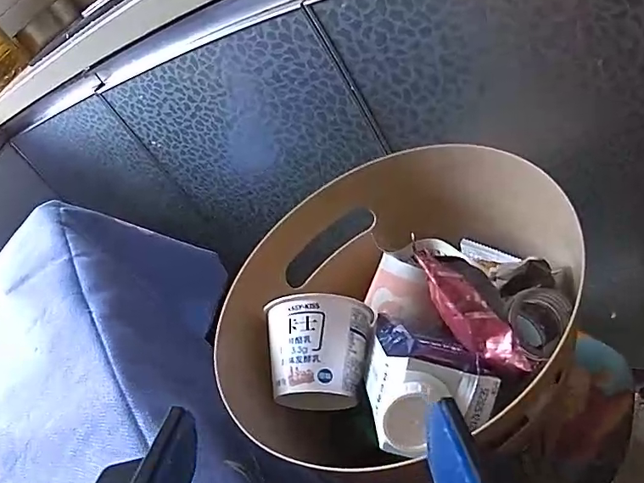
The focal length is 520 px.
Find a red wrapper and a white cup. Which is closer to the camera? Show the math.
Red wrapper: pixel (457, 300), depth ≈ 23.1 cm
White cup: pixel (316, 335), depth ≈ 29.9 cm
Comparison: 23.1 < 29.9
Answer: red wrapper
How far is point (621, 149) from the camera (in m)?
0.397
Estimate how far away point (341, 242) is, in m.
0.378
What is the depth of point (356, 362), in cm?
30.2
